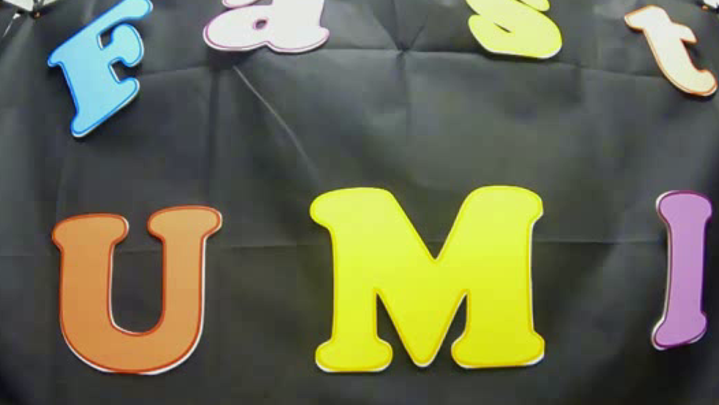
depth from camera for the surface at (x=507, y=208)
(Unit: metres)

I'd say 0.624 m.

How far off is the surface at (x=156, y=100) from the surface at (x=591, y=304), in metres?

The distance is about 0.761 m.

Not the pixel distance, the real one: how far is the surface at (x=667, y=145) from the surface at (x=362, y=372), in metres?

Straight line: 0.683 m.

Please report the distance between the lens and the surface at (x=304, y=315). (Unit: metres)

Depth: 0.583 m.

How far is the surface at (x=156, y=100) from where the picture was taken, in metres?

Close to 0.645 m.

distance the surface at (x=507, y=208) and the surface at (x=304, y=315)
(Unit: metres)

That's roughly 0.345 m.

